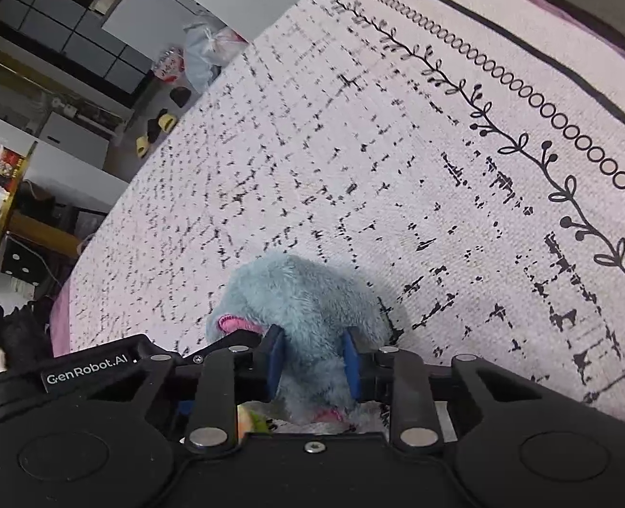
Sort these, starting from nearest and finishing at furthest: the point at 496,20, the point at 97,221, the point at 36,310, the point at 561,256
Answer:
the point at 561,256, the point at 496,20, the point at 36,310, the point at 97,221

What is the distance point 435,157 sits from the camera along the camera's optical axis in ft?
0.716

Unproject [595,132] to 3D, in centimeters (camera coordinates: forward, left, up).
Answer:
(14.2, -15.4, 6.5)

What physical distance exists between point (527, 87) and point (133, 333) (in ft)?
1.557

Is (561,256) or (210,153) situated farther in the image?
(210,153)

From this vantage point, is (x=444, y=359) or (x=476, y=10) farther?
(x=476, y=10)

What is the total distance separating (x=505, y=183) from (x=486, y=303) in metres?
0.069

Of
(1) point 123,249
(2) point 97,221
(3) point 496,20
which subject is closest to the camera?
(3) point 496,20

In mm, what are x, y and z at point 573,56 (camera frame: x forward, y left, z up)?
(156, -165, 124)

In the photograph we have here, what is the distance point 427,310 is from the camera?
0.631 ft

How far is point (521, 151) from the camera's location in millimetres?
176

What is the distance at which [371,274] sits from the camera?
22.5cm

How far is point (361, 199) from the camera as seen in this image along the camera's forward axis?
0.254 metres

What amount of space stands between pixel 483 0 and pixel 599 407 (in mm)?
296

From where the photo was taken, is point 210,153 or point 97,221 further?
point 97,221

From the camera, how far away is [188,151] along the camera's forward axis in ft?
1.579

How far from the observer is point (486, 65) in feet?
0.679

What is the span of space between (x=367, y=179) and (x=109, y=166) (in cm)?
293.2

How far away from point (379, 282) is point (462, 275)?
54mm

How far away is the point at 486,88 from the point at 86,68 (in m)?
3.541

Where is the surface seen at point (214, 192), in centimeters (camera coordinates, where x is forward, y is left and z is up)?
(38.7, 10.9, 6.8)

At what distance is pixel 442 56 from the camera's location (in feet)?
0.781

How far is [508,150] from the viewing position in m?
0.182
